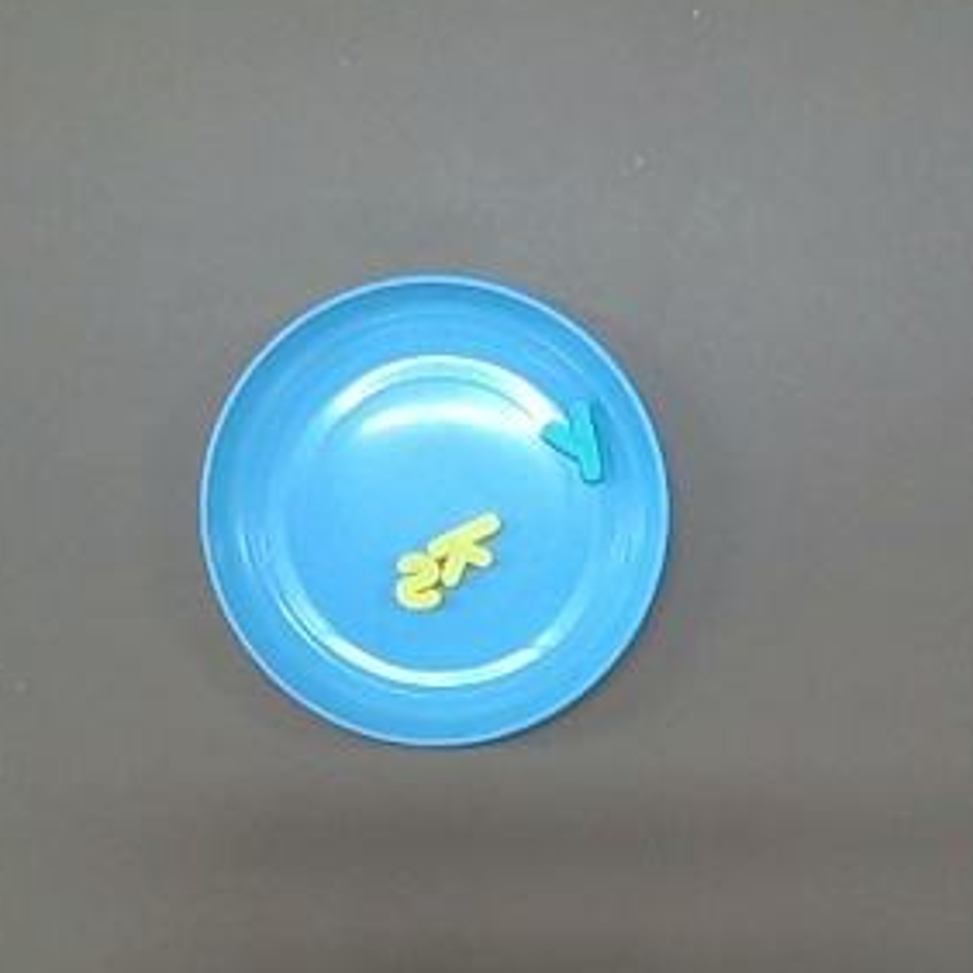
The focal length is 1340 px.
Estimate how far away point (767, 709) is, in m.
0.595
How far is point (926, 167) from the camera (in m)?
0.569
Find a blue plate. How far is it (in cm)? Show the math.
Pixel: (433, 515)
Opposite edges: (436, 277), (436, 743)
Span in the image = 743 - 277 = 466 px
Real span ≈ 19.8 cm
Distance = focal length · real span / span in the image = 1340 · 19.8 / 466 = 56.9 cm
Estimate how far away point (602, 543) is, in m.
0.582
